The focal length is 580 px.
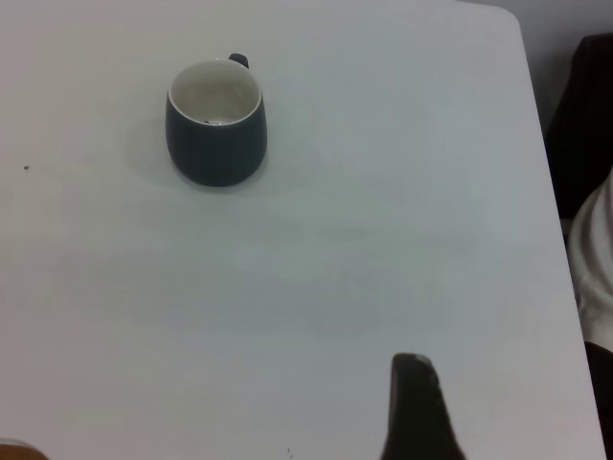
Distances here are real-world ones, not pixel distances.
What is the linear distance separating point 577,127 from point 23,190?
0.790 metres

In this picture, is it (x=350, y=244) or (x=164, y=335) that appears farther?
(x=350, y=244)

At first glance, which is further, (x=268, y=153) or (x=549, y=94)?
(x=549, y=94)

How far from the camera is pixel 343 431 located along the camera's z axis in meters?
0.450

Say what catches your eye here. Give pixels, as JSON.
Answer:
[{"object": "grey cup", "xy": [215, 123]}]

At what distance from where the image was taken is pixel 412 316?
1.651ft

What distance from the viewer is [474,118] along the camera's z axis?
62.6 cm

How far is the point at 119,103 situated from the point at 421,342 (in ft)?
1.237

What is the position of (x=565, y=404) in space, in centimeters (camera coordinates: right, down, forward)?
(21.4, 13.8, 47.6)

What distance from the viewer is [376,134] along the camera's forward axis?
60.3 cm

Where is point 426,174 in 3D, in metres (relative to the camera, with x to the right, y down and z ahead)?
(0.125, -0.060, 0.582)

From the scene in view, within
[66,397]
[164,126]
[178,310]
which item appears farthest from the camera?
[164,126]

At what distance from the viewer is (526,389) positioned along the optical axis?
0.480 m

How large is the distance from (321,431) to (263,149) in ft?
0.856

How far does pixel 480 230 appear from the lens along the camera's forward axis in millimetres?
555

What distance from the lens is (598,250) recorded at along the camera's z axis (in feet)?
2.289

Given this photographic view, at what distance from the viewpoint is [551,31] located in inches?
33.36

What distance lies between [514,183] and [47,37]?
51.2 centimetres
